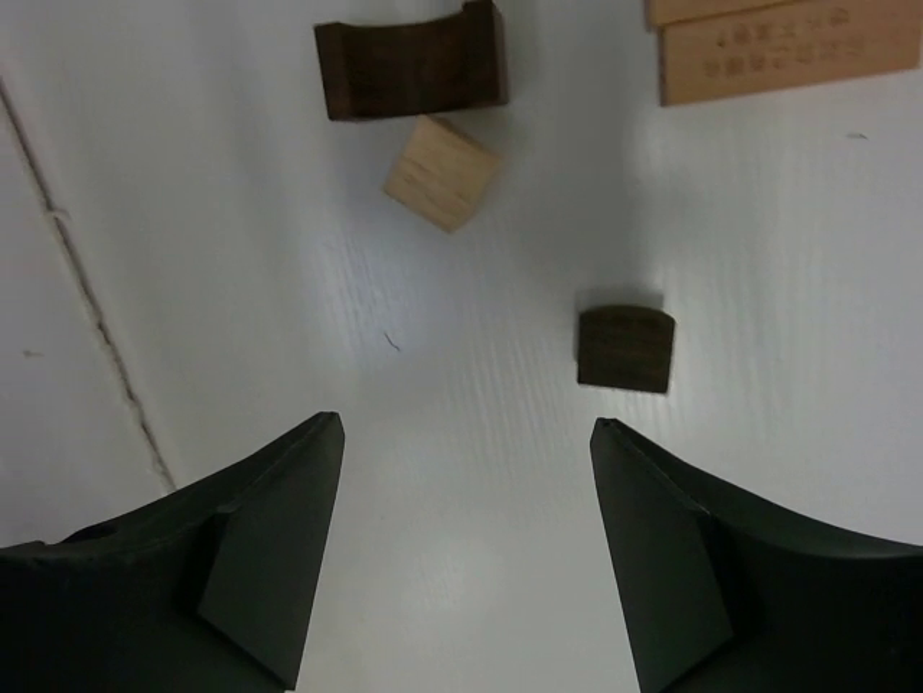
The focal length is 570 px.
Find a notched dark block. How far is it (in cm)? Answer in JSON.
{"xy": [443, 64], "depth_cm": 19.2}
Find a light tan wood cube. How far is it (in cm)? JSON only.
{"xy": [440, 176], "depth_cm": 19.3}
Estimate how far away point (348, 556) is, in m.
0.295
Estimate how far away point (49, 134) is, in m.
0.242
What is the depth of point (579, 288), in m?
0.227
